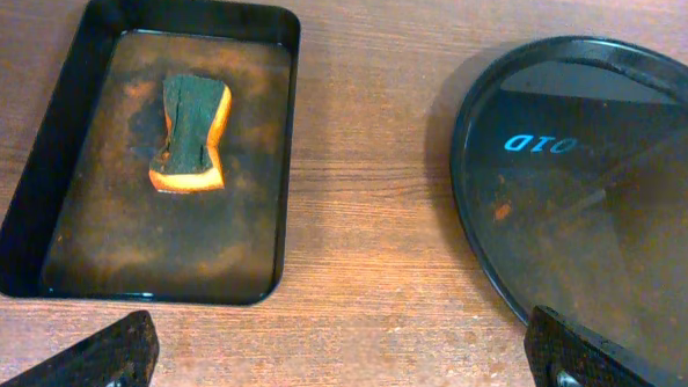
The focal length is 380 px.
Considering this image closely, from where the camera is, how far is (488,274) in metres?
0.296

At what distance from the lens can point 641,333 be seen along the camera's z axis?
31.1 cm

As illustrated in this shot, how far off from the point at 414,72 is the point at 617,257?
26.0 cm

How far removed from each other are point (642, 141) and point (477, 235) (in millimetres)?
237

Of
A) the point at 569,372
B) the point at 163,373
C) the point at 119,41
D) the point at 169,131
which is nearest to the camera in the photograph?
the point at 569,372

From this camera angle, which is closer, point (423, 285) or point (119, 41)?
point (423, 285)

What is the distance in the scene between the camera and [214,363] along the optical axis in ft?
0.873

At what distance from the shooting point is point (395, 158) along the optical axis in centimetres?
35.0

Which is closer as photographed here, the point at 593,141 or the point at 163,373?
the point at 163,373

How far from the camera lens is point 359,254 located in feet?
1.017

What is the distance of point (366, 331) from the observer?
11.31 inches

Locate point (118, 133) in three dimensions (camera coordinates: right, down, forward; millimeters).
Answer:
(-194, -51, 322)

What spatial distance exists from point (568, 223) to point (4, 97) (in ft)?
1.688

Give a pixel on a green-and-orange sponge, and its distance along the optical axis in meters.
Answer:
(192, 132), 0.300 meters

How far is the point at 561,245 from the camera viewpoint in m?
0.333

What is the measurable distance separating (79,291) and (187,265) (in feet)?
0.250

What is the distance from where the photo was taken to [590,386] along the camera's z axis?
0.238ft

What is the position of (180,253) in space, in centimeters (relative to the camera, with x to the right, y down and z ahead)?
(-12.7, 4.6, 29.0)
